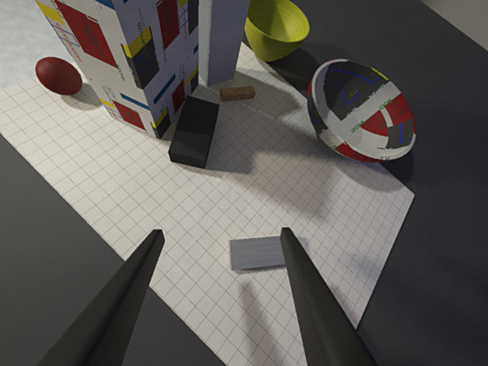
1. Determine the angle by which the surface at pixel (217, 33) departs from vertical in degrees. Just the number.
0
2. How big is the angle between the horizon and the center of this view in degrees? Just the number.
67
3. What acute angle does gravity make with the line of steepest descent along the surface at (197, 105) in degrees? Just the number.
90
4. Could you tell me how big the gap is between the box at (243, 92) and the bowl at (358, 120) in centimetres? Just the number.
8
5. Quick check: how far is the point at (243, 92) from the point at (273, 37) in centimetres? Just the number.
15
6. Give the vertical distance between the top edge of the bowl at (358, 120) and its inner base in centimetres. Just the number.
5
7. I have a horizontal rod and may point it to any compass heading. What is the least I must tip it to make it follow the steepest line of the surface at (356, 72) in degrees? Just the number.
73
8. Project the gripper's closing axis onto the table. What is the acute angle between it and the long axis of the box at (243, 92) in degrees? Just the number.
18
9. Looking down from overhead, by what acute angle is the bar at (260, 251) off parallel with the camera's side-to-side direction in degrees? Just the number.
5
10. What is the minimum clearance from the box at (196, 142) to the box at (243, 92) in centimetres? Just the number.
3
